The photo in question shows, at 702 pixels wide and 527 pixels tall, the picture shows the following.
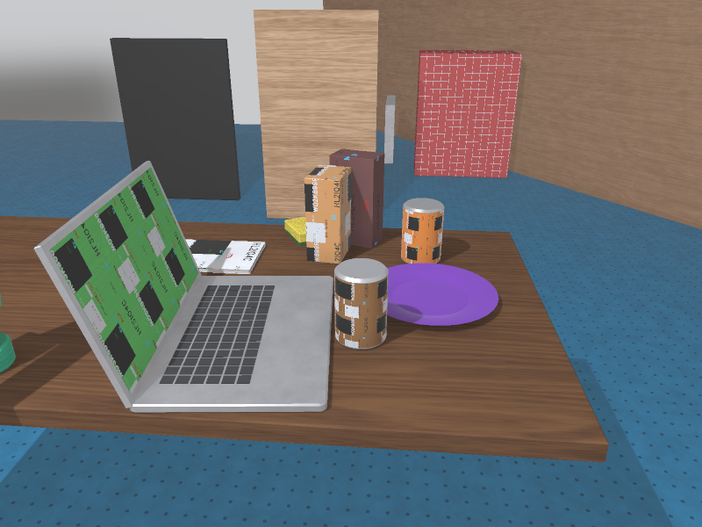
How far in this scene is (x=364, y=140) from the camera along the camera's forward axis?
9.137 ft

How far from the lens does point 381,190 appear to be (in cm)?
108.3

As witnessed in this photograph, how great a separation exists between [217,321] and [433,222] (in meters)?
0.41

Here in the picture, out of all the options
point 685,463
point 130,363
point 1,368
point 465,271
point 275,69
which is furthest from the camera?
point 275,69

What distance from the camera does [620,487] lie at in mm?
1330

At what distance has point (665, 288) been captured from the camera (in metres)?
2.27

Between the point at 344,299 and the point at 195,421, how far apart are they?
24.0 centimetres

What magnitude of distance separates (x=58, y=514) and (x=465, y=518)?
92.0cm

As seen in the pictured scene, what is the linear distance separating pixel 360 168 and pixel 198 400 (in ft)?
1.80

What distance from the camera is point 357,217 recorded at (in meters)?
1.08

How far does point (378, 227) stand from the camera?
110.6 centimetres

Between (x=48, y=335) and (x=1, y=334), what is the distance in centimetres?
7.0

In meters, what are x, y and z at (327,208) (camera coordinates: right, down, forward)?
(-0.041, -0.098, 0.988)

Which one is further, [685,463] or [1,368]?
[685,463]

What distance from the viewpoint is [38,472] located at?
4.494ft

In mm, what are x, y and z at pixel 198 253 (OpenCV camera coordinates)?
(-288, -19, 1051)

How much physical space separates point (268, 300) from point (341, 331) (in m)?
0.16

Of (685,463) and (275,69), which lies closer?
(685,463)

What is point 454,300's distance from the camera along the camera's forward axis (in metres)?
0.89

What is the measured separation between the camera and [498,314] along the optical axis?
34.00 inches

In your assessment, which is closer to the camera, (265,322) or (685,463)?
(265,322)

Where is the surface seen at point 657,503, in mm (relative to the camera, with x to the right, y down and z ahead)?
(711, 556, 1287)

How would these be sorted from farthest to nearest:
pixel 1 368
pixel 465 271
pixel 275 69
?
pixel 275 69, pixel 465 271, pixel 1 368
